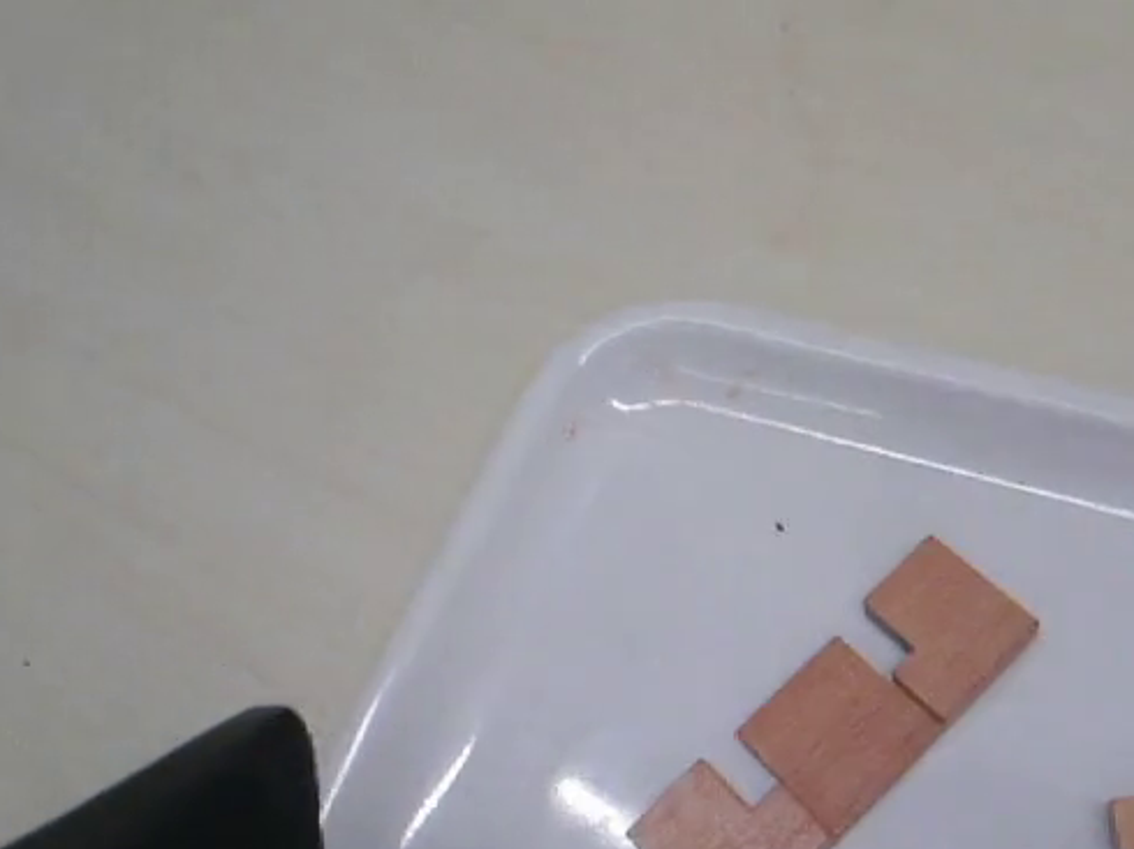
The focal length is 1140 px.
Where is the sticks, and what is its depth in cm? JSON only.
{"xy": [838, 736], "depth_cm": 20.1}
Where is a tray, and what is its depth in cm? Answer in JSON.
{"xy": [667, 373], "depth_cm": 24.0}
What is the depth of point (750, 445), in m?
0.23
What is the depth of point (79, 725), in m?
0.23
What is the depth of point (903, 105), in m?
0.27
